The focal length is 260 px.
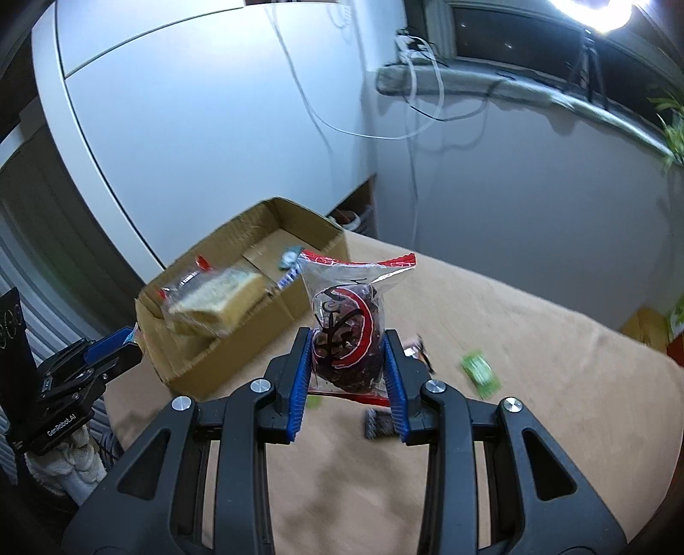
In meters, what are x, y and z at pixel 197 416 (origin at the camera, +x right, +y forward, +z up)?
(-0.044, 0.061, -0.044)

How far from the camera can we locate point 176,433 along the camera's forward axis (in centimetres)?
4.9

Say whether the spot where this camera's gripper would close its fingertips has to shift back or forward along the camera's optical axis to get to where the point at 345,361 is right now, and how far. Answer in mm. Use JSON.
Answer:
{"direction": "back", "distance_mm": 34}

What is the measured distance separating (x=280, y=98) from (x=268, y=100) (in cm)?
2.9

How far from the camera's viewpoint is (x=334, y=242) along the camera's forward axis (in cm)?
27.9

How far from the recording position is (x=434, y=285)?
29.5cm

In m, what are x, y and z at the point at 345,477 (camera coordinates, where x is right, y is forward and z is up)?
(0.001, 0.172, -0.176)

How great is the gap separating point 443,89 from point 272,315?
586 mm

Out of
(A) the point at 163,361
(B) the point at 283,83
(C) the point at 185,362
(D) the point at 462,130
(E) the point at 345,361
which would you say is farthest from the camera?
(D) the point at 462,130

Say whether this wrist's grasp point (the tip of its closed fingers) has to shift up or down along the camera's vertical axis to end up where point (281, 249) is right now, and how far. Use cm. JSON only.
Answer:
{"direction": "up", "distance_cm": 6.5}

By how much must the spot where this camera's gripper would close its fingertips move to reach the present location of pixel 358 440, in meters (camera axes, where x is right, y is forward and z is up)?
(0.012, 0.066, -0.113)

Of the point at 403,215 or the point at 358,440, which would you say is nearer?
the point at 358,440

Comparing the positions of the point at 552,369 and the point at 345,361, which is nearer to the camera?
the point at 345,361

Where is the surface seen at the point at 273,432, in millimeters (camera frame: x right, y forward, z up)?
(-20, 62, -46)

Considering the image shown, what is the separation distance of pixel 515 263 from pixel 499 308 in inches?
20.29

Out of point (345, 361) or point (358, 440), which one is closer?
point (345, 361)

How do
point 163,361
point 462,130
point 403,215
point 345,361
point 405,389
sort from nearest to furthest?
1. point 405,389
2. point 345,361
3. point 163,361
4. point 462,130
5. point 403,215

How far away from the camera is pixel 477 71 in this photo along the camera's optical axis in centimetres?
43.4

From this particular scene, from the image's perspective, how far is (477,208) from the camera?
0.632m

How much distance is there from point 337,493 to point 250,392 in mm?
176

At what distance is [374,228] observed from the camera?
3.048 ft

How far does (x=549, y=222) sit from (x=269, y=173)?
0.663m

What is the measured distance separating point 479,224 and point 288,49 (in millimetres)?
638

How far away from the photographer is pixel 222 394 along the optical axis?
0.237 m

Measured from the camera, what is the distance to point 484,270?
74.8 cm

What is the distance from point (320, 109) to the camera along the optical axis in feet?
1.631

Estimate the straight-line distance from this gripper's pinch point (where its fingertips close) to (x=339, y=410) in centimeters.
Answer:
12.8
